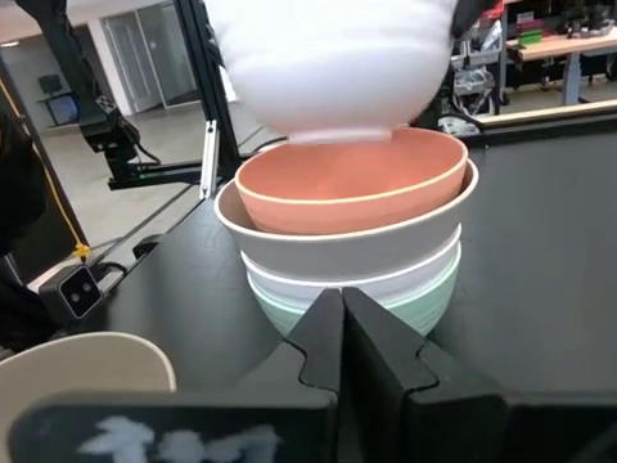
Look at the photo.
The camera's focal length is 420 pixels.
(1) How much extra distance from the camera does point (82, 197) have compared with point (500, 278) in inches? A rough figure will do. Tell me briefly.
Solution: Estimated 142 in.
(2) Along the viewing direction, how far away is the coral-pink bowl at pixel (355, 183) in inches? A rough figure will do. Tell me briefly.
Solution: It's 12 in away.
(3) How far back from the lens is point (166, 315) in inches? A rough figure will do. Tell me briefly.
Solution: Estimated at 16 in.
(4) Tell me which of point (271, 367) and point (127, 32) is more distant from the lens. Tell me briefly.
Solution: That's point (127, 32).
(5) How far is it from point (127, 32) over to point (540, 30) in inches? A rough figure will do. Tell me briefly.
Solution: My estimate is 165 in.
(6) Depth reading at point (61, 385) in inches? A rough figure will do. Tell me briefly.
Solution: Maybe 10 in.
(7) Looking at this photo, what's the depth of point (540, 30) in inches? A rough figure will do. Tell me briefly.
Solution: That's 92 in.
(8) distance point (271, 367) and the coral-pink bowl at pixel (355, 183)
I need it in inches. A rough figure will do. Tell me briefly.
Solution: ~10 in
